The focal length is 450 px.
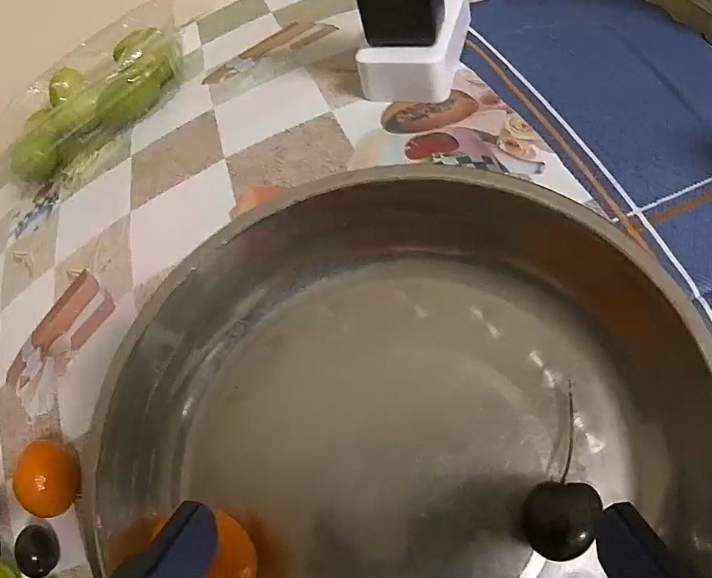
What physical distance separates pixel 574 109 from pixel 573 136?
0.023m

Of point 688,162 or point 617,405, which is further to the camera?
point 688,162

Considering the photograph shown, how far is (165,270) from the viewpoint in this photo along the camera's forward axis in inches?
8.55

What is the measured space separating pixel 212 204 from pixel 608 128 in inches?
8.37

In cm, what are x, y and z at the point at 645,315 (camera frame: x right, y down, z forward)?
(9.8, 0.5, 12.9)

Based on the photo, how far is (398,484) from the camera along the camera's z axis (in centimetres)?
14.5

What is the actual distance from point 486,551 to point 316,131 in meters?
0.219

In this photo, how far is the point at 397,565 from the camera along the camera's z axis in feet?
0.432

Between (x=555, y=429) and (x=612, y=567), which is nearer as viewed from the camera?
(x=612, y=567)

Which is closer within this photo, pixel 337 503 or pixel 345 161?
pixel 337 503

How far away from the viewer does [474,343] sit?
0.162 metres

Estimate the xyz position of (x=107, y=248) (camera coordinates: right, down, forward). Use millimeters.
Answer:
(-148, -31, 240)

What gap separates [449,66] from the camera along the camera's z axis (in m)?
0.224

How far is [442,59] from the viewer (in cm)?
21.3

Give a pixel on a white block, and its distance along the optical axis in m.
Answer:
[407,75], 0.222 m

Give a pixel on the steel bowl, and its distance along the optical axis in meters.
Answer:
(406,181), 0.167 meters

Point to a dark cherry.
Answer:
(558,518)

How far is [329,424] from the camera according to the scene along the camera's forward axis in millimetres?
161

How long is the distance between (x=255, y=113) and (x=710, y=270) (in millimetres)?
262

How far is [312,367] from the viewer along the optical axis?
17.3cm
